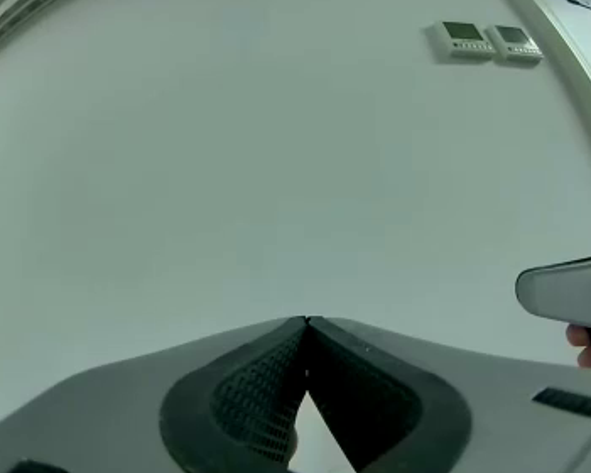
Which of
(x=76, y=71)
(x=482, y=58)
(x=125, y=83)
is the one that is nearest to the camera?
(x=482, y=58)

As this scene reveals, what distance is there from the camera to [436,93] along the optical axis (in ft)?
0.984

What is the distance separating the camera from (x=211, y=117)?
0.336m

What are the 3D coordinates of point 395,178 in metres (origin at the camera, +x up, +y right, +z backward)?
(0.068, 0.120, -0.285)

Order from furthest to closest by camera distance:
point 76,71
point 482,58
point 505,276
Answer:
1. point 76,71
2. point 482,58
3. point 505,276

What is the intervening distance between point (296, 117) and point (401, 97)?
15.1cm

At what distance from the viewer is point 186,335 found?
11.13 inches

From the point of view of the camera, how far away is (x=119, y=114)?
0.371 meters

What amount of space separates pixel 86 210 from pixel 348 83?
447 millimetres

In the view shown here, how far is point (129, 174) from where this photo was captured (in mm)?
338

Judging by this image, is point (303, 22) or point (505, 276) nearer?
point (505, 276)

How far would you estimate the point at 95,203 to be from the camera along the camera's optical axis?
1.112 ft

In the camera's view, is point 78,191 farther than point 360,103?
Yes

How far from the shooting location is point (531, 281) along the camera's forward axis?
0.791 feet

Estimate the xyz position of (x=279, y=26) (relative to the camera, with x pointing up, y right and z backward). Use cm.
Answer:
(37.5, -3.2, -36.4)

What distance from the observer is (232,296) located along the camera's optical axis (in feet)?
0.933

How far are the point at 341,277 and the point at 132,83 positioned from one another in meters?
0.502

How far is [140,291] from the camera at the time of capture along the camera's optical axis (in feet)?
0.984

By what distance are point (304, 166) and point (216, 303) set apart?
7.53 inches

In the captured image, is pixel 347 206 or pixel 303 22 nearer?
pixel 347 206

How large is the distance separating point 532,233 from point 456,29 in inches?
14.27

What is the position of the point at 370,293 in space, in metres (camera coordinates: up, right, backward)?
(-0.061, 0.079, -0.266)

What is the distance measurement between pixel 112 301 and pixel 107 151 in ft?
0.800
